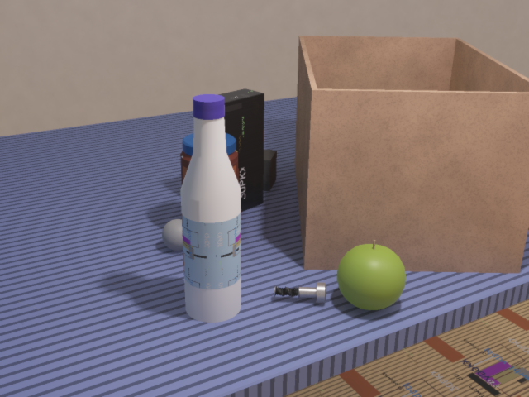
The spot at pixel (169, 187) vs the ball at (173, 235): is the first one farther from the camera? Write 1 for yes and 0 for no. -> 1
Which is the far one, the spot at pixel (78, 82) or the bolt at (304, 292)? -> the spot at pixel (78, 82)
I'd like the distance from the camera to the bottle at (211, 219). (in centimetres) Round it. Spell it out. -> sixty-one centimetres
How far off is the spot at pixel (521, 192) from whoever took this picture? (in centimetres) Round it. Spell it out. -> seventy-two centimetres
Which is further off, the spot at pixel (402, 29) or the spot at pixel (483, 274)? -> the spot at pixel (402, 29)
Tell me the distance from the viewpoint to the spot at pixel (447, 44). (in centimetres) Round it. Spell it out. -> one hundred two centimetres
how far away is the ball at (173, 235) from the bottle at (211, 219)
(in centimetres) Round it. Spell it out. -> eighteen centimetres
